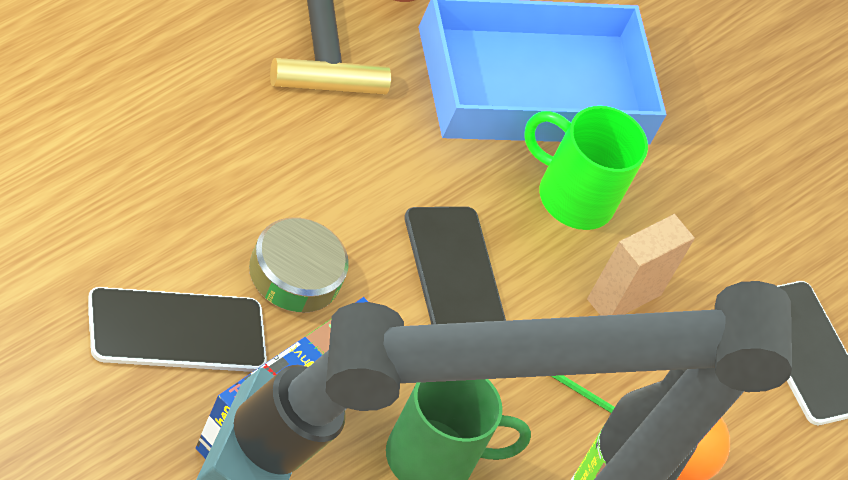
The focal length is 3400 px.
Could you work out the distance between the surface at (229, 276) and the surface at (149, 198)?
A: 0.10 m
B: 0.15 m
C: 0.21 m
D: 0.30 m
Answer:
A
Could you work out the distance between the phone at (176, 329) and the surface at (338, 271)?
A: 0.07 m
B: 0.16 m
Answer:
B
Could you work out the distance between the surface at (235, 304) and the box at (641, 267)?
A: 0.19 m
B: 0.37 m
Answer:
B
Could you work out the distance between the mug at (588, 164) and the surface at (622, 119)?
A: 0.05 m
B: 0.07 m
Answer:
B
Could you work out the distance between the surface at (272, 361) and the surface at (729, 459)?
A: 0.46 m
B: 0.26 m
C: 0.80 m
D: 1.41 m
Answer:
A
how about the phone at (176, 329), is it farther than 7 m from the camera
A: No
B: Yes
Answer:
A
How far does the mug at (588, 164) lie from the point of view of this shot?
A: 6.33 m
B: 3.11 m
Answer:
B
